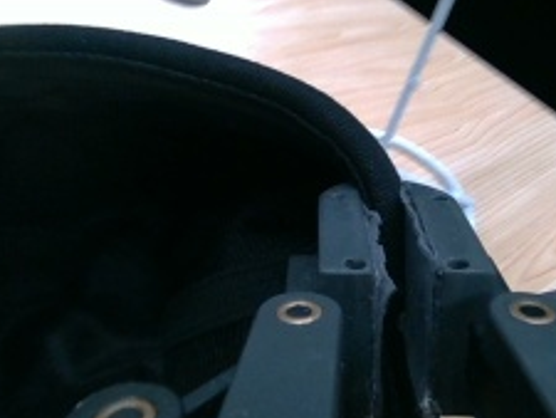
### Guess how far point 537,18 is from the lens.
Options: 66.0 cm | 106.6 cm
106.6 cm

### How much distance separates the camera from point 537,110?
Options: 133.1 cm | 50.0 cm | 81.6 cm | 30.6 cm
50.0 cm

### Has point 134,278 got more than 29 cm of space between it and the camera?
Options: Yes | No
No

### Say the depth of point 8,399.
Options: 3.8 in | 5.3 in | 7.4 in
7.4 in

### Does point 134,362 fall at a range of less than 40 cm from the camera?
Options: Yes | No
Yes

